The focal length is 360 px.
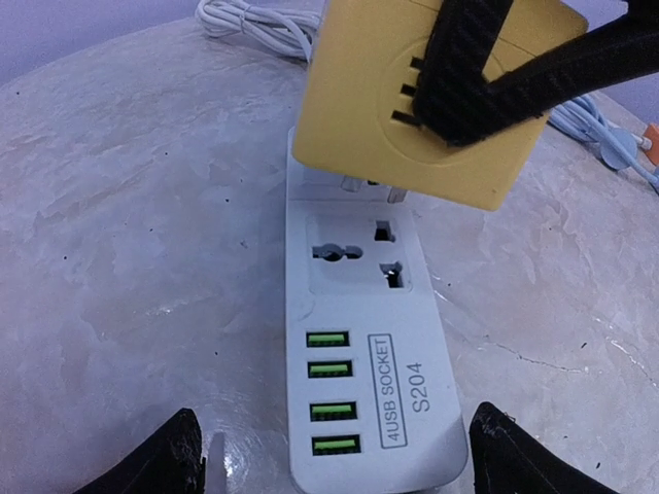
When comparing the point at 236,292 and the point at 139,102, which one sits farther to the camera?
the point at 139,102

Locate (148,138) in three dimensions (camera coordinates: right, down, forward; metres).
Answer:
(-0.119, -0.071, 0.210)

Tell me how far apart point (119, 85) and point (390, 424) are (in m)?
0.325

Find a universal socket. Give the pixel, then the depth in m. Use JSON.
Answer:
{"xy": [355, 252], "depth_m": 0.128}

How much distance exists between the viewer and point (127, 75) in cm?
27.5

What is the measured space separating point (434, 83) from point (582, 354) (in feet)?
0.478

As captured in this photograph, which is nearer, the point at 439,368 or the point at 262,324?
the point at 439,368

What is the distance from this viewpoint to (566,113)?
26.0cm

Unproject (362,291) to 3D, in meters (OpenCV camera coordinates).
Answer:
(0.010, 0.014, 0.115)

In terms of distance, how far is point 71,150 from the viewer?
0.200 metres

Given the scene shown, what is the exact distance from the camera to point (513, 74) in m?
0.065

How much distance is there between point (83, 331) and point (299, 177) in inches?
4.43

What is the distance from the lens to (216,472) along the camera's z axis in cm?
10.0

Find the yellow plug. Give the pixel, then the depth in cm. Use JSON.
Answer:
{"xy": [355, 103], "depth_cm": 7.4}

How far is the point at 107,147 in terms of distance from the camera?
203 mm

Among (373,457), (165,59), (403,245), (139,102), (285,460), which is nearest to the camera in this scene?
(373,457)

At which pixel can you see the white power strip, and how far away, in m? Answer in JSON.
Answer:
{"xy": [360, 340], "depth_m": 0.104}

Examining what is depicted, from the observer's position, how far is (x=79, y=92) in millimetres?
256

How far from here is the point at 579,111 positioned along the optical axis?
0.812 ft

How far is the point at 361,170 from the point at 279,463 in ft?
0.311
